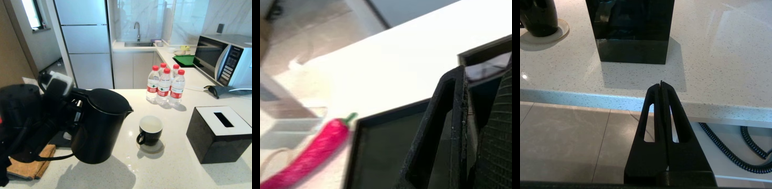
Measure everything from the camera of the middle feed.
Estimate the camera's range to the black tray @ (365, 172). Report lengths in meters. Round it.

0.46

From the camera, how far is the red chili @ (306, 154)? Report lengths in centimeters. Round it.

51

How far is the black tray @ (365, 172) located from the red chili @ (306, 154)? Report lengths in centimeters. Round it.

9

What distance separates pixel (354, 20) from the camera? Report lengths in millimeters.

2727

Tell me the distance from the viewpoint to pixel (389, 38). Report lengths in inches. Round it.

25

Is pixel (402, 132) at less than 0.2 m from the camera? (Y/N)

N.

